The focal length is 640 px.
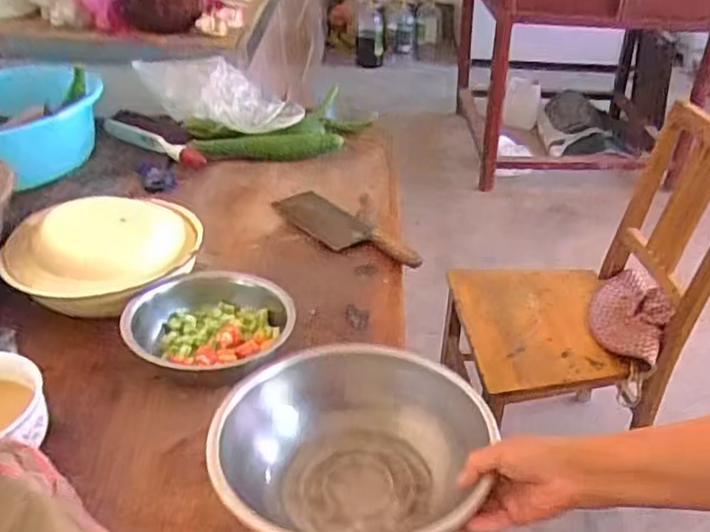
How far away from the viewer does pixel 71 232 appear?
950 mm

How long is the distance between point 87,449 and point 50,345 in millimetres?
162

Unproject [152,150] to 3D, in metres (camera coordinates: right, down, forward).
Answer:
(-0.387, -0.219, 1.433)

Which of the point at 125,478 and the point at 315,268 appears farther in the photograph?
the point at 315,268

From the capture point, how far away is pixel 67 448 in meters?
0.767

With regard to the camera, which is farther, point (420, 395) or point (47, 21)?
point (47, 21)

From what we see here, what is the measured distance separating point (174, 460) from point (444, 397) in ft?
1.097

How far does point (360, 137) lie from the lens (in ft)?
4.766

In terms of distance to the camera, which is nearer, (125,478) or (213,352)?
(125,478)

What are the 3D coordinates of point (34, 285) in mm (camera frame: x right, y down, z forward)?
(-401, 34, 932)

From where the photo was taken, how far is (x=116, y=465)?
761 millimetres

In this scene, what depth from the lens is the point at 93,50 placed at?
1644mm

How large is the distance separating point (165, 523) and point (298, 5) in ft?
7.616

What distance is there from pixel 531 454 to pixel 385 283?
0.557 metres

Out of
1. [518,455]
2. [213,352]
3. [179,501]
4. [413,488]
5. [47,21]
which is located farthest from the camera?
[47,21]

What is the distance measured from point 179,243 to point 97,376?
0.224m

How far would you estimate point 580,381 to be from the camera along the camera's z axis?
1.117m

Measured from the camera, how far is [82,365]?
0.853 m

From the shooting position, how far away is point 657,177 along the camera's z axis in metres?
1.220

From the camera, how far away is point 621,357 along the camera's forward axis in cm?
112.4

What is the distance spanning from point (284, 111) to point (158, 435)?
0.896m

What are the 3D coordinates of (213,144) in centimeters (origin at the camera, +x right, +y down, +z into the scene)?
(-26.8, -23.4, 141.0)

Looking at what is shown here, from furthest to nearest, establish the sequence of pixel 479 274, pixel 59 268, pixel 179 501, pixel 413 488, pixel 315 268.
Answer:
pixel 479 274 → pixel 315 268 → pixel 59 268 → pixel 179 501 → pixel 413 488
